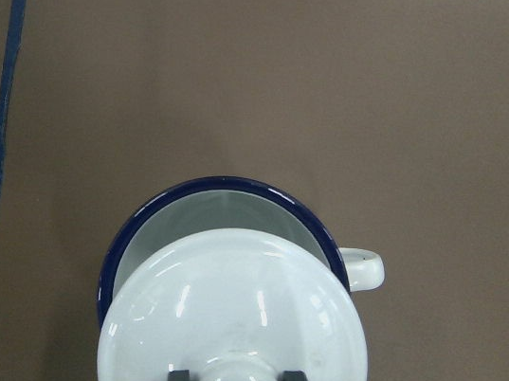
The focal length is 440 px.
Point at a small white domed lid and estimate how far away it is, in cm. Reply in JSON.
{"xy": [229, 310], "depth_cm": 16.3}
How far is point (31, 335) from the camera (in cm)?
29.3
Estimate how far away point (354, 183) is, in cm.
29.2
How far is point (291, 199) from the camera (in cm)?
19.8
